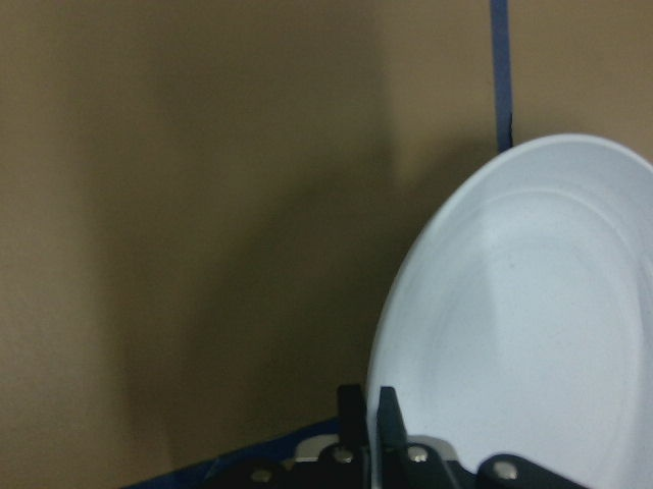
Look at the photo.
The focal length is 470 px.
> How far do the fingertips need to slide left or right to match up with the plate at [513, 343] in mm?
right by 67 mm
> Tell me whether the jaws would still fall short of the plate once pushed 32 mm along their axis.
yes
